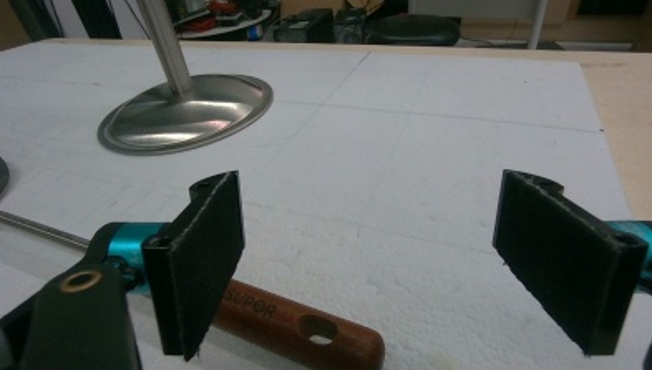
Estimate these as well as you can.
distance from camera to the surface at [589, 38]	197.2 centimeters
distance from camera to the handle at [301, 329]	12.4 centimeters
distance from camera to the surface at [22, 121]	33.7 centimeters
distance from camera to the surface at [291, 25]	165.5 centimeters
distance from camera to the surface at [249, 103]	30.0 centimeters
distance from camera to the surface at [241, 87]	32.1 centimeters
